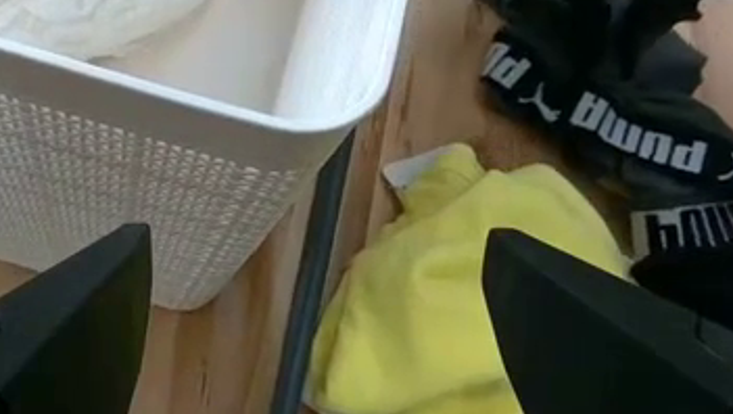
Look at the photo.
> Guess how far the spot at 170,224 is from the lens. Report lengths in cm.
22.4
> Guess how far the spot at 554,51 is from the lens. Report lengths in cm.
44.0
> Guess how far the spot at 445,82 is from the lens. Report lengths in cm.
45.9
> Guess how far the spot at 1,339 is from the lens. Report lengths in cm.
6.4
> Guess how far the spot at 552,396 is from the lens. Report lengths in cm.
9.4
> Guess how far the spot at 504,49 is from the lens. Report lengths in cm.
45.0
